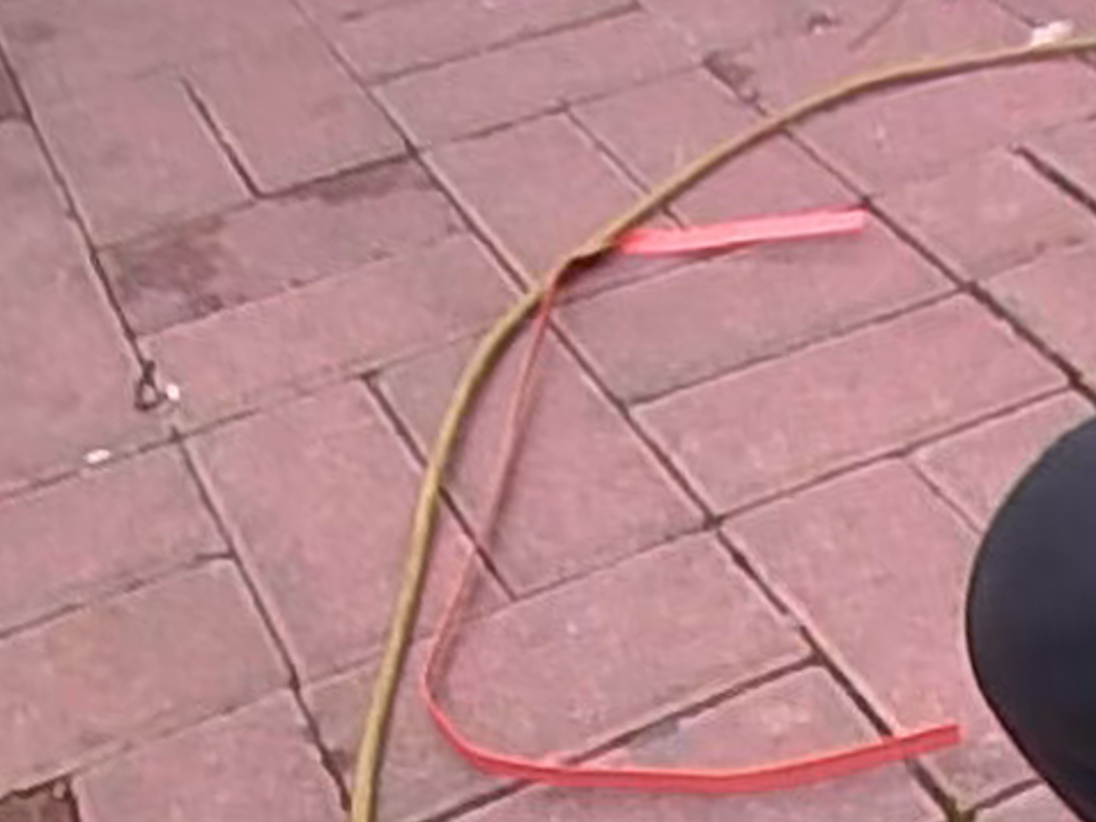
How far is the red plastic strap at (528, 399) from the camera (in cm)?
83.7
